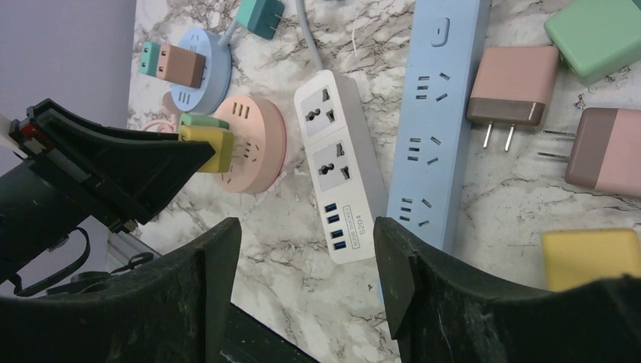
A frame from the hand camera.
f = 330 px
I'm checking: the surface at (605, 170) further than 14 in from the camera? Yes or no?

No

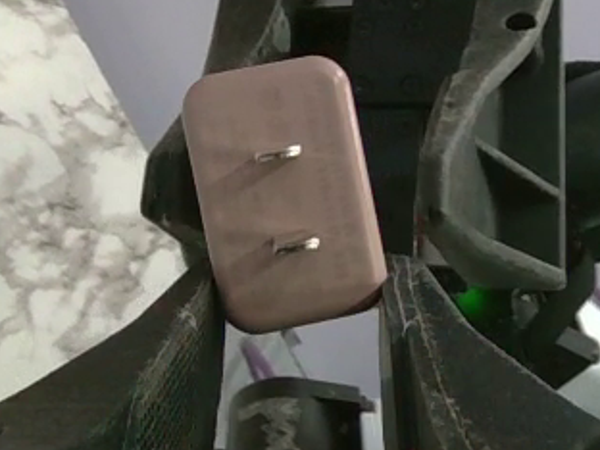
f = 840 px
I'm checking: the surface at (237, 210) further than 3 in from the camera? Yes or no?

Yes

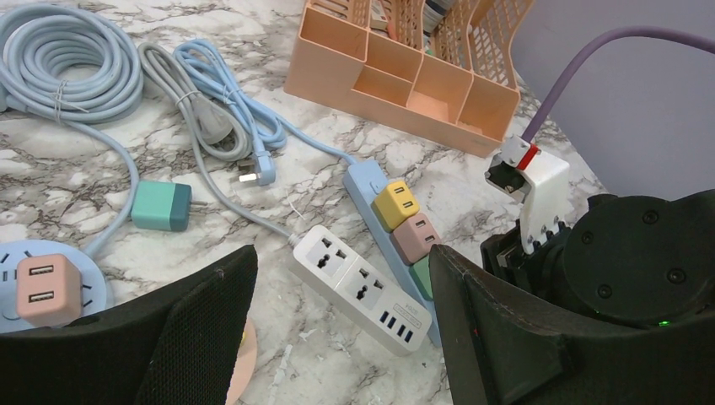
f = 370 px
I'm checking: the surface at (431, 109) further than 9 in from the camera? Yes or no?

Yes

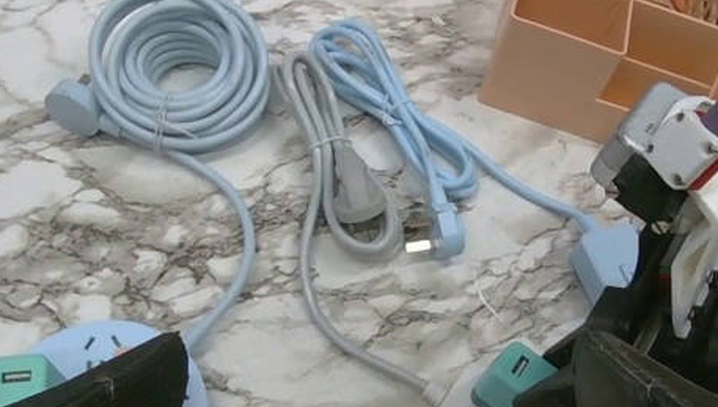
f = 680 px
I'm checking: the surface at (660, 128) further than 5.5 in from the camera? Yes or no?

Yes

